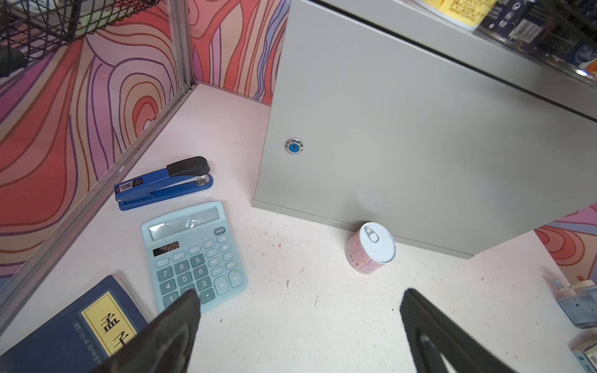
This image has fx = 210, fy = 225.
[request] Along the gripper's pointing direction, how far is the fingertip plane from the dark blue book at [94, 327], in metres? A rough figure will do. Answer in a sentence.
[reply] Ignoring sideways offset, the dark blue book at [94, 327] is ahead of the fingertips along the tool axis by 0.09 metres.
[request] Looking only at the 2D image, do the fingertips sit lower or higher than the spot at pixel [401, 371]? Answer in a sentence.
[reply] In the 2D image, the fingertips appear higher than the spot at pixel [401, 371].
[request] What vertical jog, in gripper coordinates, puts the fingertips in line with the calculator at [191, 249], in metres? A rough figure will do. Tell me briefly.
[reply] It's 0.14 metres down in the gripper's frame.
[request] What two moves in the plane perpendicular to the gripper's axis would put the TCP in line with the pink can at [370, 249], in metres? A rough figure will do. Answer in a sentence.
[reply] It's 0.13 metres right and 0.18 metres down in the gripper's frame.
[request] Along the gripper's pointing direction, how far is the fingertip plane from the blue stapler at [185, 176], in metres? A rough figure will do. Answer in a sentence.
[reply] Ignoring sideways offset, the blue stapler at [185, 176] is ahead of the fingertips along the tool axis by 0.28 metres.
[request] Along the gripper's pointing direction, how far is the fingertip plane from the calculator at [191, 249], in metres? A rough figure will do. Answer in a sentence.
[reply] Ignoring sideways offset, the calculator at [191, 249] is ahead of the fingertips along the tool axis by 0.19 metres.
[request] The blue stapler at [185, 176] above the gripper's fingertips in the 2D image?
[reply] Yes.
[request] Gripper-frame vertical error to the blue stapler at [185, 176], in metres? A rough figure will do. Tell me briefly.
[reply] Move 0.07 metres down.
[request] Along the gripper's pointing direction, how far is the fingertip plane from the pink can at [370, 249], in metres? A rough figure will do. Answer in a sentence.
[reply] Ignoring sideways offset, the pink can at [370, 249] is ahead of the fingertips along the tool axis by 0.22 metres.
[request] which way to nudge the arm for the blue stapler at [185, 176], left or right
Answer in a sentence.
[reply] The side of the gripper that the blue stapler at [185, 176] is on is the left.
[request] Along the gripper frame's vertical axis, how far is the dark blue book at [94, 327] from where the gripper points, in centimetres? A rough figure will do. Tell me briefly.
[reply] The gripper should go 17 centimetres down.
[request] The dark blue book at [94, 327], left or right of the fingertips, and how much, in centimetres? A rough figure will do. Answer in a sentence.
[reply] Compared with the fingertips, the dark blue book at [94, 327] sits off to the side by 25 centimetres left.
